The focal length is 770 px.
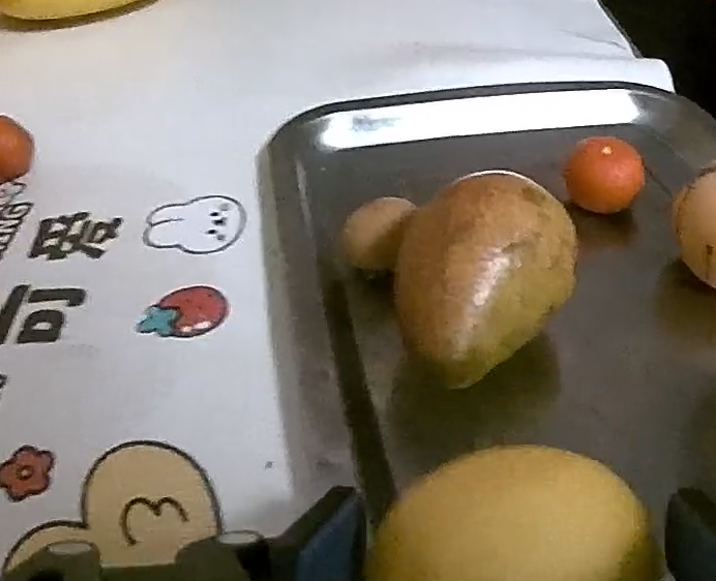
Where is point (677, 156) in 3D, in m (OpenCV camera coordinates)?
(0.147, -0.064, 0.333)

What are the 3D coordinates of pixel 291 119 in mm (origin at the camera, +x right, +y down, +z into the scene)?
(-32, -78, 346)

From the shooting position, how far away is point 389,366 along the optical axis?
23.7 centimetres

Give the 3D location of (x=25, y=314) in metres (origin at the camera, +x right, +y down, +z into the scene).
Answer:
(-0.121, 0.008, 0.259)

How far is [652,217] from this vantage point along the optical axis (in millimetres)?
295

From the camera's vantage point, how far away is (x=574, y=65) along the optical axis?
41.4 cm

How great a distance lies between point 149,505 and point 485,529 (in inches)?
4.38

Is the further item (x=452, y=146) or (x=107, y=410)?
(x=452, y=146)

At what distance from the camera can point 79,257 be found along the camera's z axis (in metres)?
0.28

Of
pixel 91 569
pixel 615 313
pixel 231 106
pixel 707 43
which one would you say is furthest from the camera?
pixel 707 43

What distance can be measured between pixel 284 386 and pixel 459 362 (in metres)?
0.06

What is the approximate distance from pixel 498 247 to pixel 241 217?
0.13m

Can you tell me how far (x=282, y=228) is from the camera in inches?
11.05

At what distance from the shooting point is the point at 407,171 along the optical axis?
32.7 centimetres

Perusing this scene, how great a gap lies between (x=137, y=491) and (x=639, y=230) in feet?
0.69

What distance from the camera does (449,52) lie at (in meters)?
0.44

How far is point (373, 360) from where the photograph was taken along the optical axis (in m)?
0.24

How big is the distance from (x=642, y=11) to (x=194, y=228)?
0.81 m

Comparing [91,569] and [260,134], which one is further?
[260,134]

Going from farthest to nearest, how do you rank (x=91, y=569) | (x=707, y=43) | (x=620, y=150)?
(x=707, y=43)
(x=620, y=150)
(x=91, y=569)

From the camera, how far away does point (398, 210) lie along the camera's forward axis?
0.27m

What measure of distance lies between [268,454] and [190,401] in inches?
1.29

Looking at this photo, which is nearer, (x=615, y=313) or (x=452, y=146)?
(x=615, y=313)
